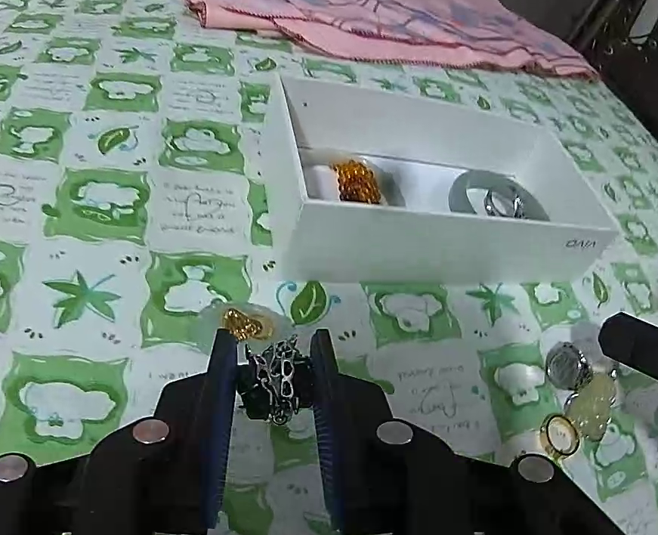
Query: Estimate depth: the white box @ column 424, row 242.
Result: Approximately 19.3 cm.
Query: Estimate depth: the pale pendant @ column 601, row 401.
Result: Approximately 20.1 cm.
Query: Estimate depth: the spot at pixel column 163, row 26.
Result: Approximately 30.2 cm.
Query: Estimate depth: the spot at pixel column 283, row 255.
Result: Approximately 18.6 cm.
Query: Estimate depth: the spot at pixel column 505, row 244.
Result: Approximately 20.6 cm.
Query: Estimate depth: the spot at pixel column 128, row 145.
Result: Approximately 21.5 cm.
